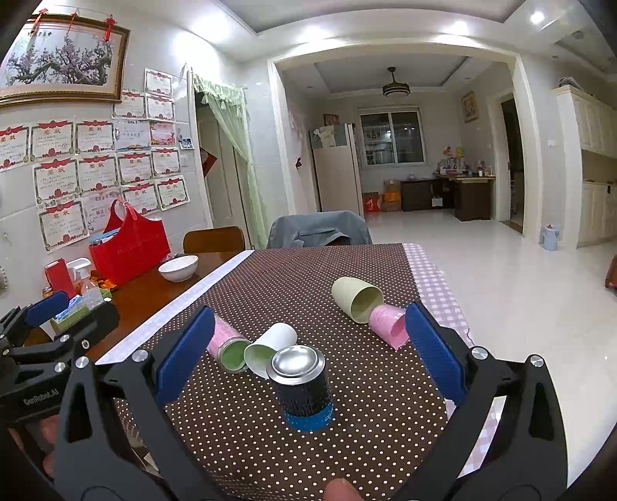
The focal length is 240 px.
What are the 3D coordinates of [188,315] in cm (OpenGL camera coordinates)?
(-31.8, -20.2, -54.8)

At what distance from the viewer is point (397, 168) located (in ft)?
15.637

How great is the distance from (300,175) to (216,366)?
2951 mm

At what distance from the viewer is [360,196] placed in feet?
13.162

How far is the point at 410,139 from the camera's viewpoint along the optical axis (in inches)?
178.02

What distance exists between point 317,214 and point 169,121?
125.0cm

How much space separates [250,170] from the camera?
250.4cm

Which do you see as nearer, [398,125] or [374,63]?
[374,63]

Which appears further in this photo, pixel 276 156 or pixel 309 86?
pixel 309 86

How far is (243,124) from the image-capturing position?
7.666ft

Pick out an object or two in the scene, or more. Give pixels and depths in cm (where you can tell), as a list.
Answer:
- blue band [310,421]
- pink-green can-like cup [228,343]: 33.3 cm
- pale green cup [356,298]
- pink cup [387,325]: 35.4 cm
- white cup [270,348]

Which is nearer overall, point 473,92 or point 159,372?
point 159,372

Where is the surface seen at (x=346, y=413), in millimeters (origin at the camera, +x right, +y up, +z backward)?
(49, -232, -252)

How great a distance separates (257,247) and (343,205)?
74.43 inches

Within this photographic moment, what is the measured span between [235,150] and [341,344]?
253.4 centimetres

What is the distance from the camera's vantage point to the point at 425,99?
4096 millimetres

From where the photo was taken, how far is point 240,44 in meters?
1.856

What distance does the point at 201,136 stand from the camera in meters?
2.343
